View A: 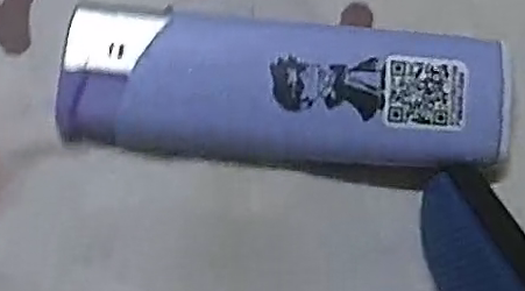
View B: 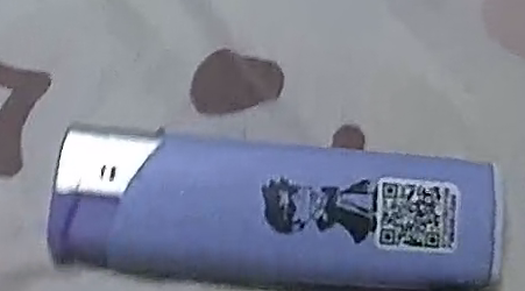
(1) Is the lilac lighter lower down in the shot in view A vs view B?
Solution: no
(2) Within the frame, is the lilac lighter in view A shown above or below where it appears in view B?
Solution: above
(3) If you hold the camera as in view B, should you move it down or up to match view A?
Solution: down
